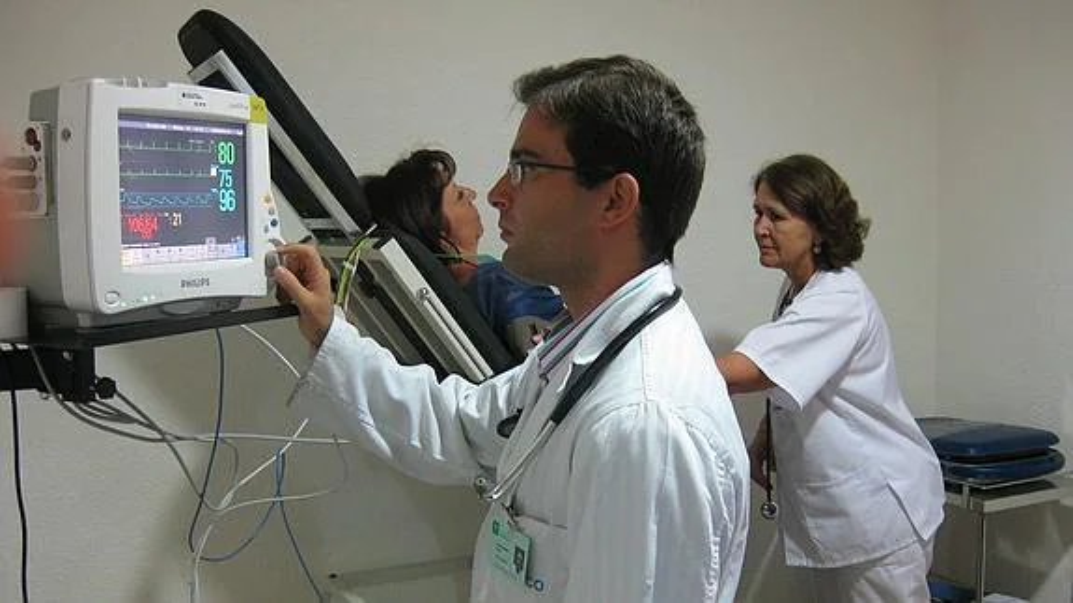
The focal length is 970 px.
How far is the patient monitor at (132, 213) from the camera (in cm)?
108.1
